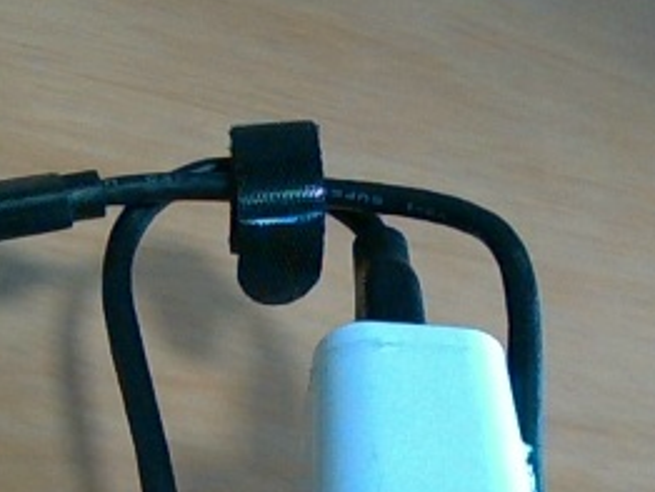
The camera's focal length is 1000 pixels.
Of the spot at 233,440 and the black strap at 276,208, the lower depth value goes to the black strap at 276,208.
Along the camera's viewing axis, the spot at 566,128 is 0.343m out.
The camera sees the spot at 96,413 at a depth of 0.152m.
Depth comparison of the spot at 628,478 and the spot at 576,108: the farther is the spot at 576,108.
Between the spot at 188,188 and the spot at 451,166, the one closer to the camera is the spot at 188,188.
